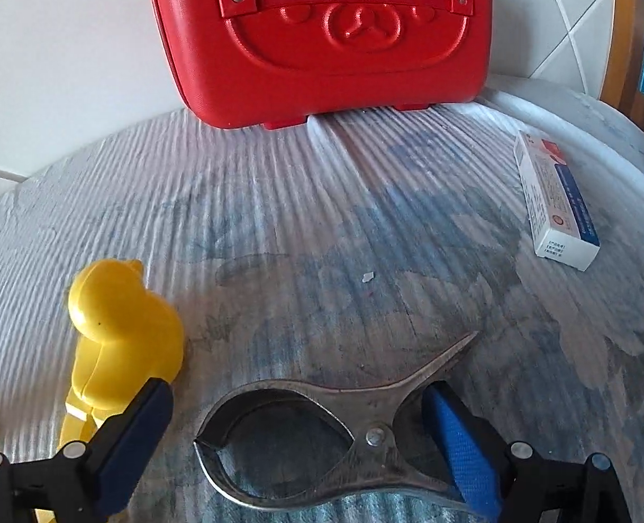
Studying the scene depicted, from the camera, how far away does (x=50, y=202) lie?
24.1cm

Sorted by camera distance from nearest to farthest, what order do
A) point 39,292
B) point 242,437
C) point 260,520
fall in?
point 260,520 < point 242,437 < point 39,292

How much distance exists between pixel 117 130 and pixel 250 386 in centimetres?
40.6

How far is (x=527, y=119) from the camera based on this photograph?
29.8cm

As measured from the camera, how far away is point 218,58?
19.3 cm

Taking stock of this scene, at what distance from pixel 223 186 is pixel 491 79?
470 mm

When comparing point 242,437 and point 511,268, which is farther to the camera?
point 511,268

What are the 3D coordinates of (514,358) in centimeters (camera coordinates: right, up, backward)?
(8.7, -4.0, -12.2)

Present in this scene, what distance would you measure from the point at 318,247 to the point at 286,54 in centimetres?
15.2

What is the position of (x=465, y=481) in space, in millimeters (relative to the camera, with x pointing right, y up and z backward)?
(41, -59, -68)

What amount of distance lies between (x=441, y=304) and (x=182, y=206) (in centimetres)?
17.0

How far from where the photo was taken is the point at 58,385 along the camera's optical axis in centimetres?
11.6

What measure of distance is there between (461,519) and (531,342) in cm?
8.4

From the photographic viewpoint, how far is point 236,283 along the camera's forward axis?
0.16 metres

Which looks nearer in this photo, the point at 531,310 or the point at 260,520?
the point at 260,520

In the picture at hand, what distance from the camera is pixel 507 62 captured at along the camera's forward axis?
1.493ft

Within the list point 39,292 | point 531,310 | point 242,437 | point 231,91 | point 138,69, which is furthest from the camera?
point 138,69

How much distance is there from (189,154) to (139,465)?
0.25 meters

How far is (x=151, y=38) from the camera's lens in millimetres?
282

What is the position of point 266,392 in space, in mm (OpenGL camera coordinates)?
(-18, -45, -103)

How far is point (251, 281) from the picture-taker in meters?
0.16

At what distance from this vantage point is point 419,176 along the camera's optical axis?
21.2cm

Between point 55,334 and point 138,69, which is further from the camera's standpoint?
point 138,69
